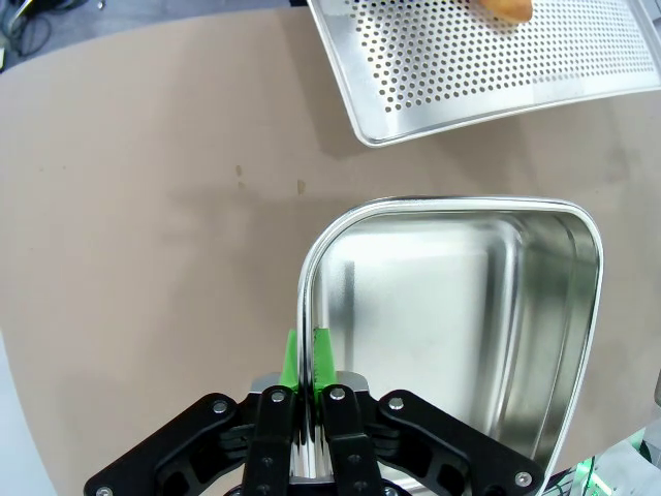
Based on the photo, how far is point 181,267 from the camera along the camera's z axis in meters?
0.329

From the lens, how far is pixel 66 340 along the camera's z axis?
0.325 m

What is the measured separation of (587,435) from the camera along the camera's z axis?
14.98 inches

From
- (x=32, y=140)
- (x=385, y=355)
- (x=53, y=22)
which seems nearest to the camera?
(x=385, y=355)

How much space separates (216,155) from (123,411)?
279 millimetres

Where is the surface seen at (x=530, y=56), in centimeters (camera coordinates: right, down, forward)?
(15.8, -15.1, 22.6)

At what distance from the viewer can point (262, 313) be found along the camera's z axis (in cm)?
33.7

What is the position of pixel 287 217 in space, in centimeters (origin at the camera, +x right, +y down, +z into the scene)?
(-3.1, -3.4, 33.2)

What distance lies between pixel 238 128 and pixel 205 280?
0.142 metres

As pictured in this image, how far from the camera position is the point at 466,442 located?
0.089 meters

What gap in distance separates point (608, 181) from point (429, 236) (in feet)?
1.081

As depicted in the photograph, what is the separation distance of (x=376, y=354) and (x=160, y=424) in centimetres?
26.0

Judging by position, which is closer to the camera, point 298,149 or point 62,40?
point 298,149

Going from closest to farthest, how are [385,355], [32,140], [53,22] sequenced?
1. [385,355]
2. [32,140]
3. [53,22]

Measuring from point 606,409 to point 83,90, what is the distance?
0.752 metres

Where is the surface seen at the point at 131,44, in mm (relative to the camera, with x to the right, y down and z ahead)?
(-197, -218, 310)

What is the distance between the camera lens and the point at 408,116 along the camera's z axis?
0.746ft

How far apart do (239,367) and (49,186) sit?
0.272 meters

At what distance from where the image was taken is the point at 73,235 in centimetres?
31.9

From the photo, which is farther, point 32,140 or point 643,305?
point 643,305

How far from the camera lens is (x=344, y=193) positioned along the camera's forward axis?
334mm

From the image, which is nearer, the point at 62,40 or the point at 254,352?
the point at 254,352

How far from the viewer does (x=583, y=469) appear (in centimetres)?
56.7
